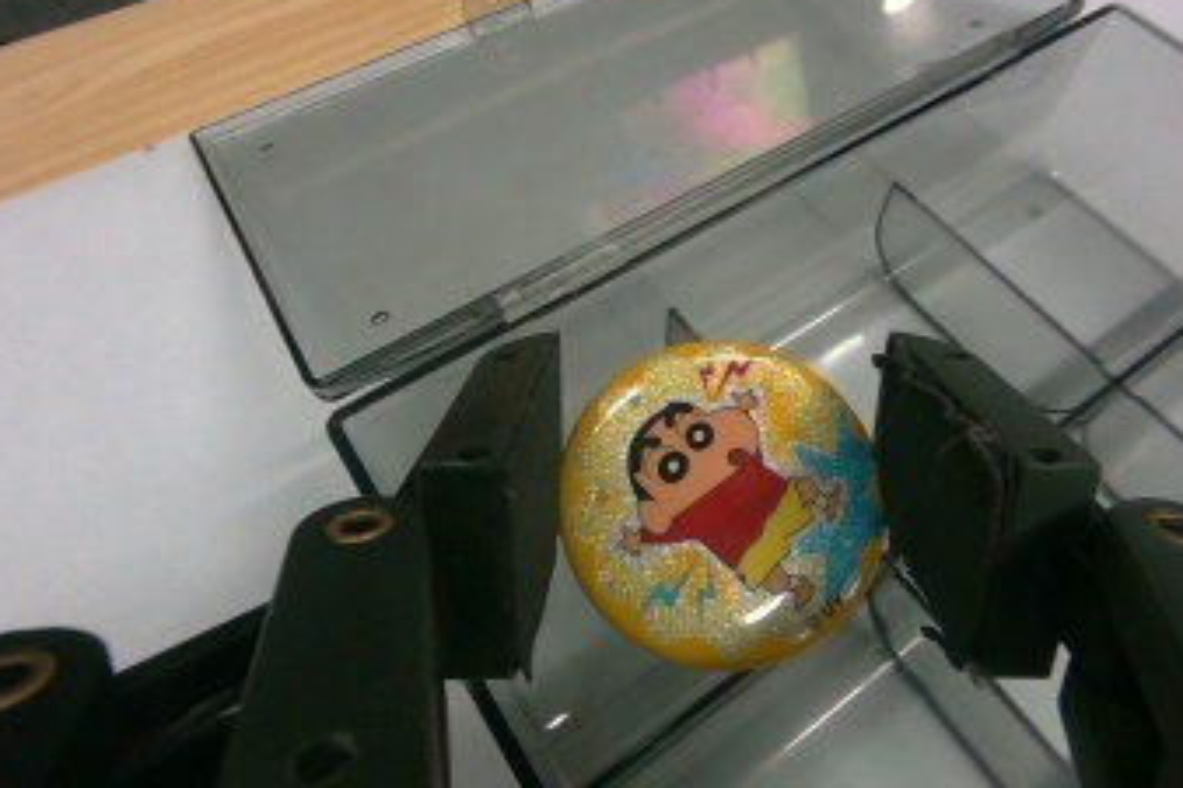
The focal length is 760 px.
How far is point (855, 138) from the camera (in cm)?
14.8
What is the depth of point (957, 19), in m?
0.23
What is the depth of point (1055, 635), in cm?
7.3
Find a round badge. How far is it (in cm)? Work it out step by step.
Location: (719, 516)
Edge pixels: (721, 344), (721, 667)
Size in pixels = 667 − 344 = 323 px
Physical size ≈ 3.8 cm
Distance from the camera = focal length × physical size ÷ size in pixels = 760 × 3.8 ÷ 323 = 8.9 cm
